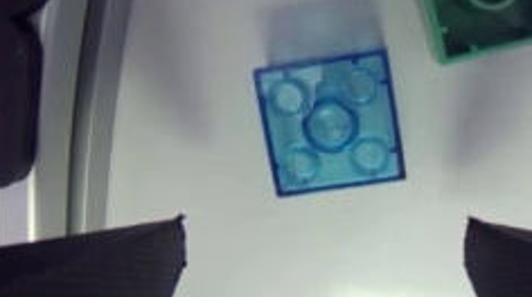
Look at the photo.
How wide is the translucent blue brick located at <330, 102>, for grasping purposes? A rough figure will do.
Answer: roughly 0.03 m
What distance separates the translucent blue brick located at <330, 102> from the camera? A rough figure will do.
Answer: roughly 0.12 m
